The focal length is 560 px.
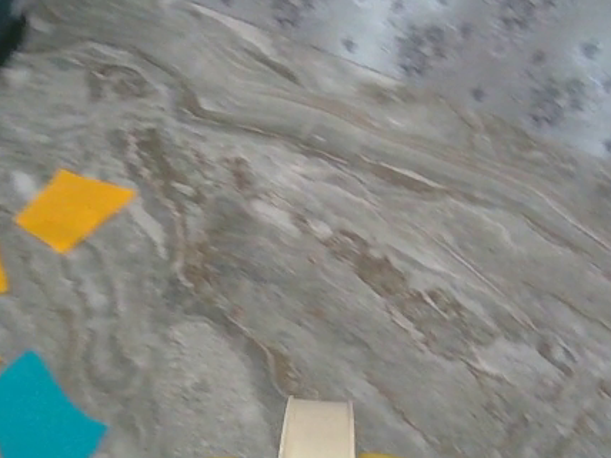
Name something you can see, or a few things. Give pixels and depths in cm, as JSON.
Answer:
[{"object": "table", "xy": [433, 300], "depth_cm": 35.0}, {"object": "cream handle", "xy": [316, 443], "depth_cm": 9.1}]

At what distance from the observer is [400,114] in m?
0.46

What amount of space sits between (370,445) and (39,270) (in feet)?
0.68

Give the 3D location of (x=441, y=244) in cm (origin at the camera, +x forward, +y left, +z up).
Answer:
(38.2, -9.2, -1.1)

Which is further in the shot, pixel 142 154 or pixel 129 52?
pixel 129 52

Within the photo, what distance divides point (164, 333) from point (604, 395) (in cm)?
26.1

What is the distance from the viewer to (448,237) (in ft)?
1.27

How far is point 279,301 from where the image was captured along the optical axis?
1.075 ft

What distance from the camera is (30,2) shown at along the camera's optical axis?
0.47 m

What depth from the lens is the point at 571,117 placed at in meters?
0.47

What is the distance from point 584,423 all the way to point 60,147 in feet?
1.21

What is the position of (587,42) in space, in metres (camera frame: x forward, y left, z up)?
(0.423, -0.207, 0.137)

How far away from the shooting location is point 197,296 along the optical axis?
0.32 metres

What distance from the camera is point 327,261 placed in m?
0.35

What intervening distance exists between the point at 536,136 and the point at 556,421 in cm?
25.8

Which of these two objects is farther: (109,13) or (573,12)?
(109,13)

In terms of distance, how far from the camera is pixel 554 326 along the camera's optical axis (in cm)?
35.5
